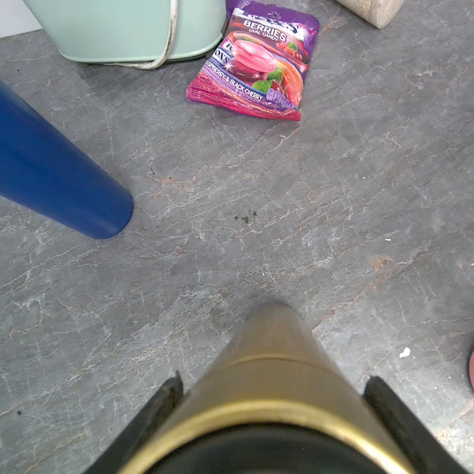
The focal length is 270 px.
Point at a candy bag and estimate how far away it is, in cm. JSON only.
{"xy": [251, 78], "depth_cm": 30.2}
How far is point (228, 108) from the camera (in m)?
0.320
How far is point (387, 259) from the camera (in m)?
0.277
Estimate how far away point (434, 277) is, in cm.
26.9
